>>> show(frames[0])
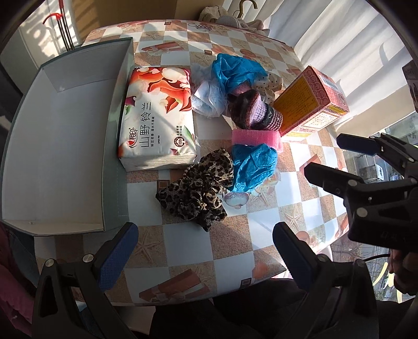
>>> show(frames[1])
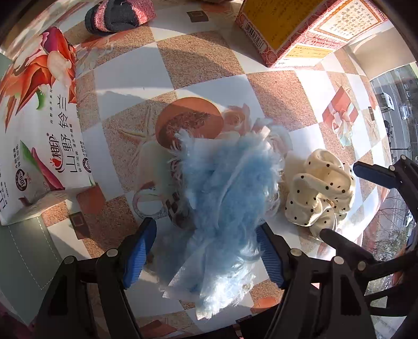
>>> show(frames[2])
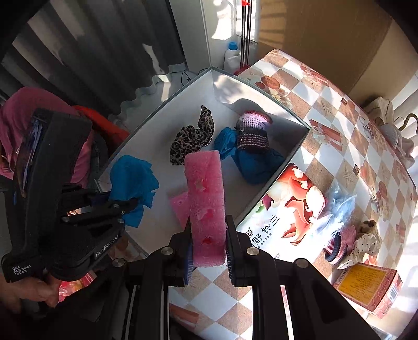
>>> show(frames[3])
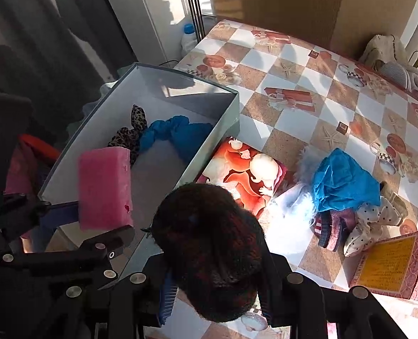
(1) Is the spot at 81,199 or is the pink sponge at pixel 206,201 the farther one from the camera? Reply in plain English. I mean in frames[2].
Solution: The spot at 81,199 lies farther out.
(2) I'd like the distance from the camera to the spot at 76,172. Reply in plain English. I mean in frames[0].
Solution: It's about 0.227 m away.
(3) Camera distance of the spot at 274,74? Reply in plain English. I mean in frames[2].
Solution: About 0.344 m.
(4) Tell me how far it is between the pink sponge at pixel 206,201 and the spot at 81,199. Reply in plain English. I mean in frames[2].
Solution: About 0.145 m.
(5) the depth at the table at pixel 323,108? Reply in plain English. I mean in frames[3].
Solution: Estimated at 0.369 m.
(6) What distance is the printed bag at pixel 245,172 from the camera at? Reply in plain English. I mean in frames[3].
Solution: It's 0.271 m away.
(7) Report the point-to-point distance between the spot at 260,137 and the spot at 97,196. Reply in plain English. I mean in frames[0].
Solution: ~0.289 m
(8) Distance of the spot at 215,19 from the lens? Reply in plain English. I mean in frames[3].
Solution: It's about 0.935 m away.
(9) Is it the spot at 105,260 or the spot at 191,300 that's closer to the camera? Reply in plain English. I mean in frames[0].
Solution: It's the spot at 105,260.
